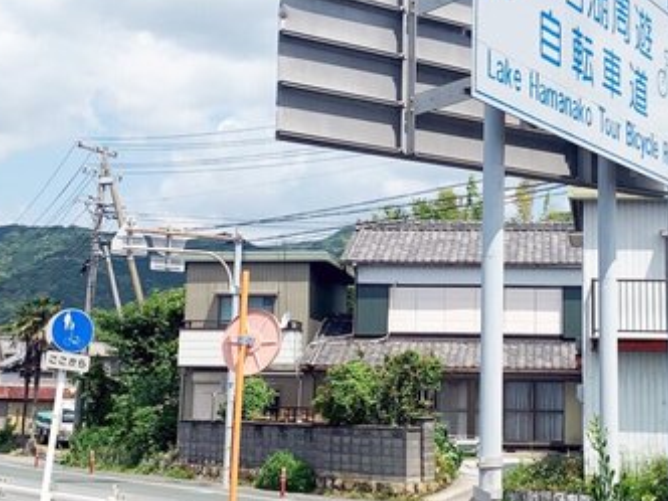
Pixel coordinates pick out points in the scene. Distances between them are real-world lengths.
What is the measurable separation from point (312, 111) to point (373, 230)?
3046cm

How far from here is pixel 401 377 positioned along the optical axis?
84.8 feet

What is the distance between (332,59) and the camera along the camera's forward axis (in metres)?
5.13

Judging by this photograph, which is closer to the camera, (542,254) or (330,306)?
(542,254)

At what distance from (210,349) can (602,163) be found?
96.8 feet

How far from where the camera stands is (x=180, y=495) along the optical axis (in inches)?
989

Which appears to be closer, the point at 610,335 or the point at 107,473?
the point at 610,335

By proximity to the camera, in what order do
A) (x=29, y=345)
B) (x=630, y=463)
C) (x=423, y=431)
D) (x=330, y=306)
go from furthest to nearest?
1. (x=29, y=345)
2. (x=330, y=306)
3. (x=423, y=431)
4. (x=630, y=463)

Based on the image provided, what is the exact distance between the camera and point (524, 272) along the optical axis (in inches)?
1267

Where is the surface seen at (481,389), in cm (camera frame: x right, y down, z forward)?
(68, 64, 474)

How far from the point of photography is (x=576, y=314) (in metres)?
31.3

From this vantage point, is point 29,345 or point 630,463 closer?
point 630,463

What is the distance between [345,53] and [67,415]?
47747 millimetres

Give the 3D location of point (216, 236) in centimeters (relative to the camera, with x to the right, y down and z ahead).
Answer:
(-216, -27, 1995)

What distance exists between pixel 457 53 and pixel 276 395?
2847cm

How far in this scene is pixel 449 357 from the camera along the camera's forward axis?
31.3 metres

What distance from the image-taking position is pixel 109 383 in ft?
135

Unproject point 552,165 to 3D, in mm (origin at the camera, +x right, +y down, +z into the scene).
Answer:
(1262, -491, 5887)

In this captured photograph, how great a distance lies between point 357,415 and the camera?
26499mm

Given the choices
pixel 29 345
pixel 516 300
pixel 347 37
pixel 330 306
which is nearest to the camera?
pixel 347 37

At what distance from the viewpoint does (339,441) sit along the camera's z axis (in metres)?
26.6

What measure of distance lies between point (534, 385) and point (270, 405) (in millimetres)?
8109

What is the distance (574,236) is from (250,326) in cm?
1529
